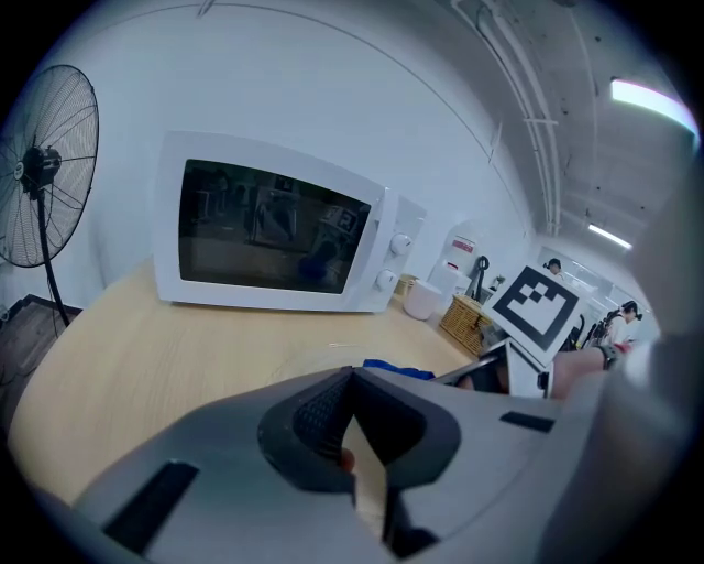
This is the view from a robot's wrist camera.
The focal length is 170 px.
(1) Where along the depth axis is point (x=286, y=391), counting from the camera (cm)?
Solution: From the viewpoint of this photo, point (x=286, y=391) is 7.3 centimetres away.
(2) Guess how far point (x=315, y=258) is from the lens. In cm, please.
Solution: The distance from the camera to point (x=315, y=258) comes out to 26.0 centimetres.
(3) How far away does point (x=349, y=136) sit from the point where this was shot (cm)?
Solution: Point (x=349, y=136) has a depth from the camera of 72.4 centimetres.
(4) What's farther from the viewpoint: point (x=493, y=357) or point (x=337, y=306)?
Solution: Looking at point (x=493, y=357) and point (x=337, y=306), the one further back is point (x=337, y=306).
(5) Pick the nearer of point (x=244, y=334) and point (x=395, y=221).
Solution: Of the two, point (x=244, y=334) and point (x=395, y=221), the one nearest the camera is point (x=244, y=334).
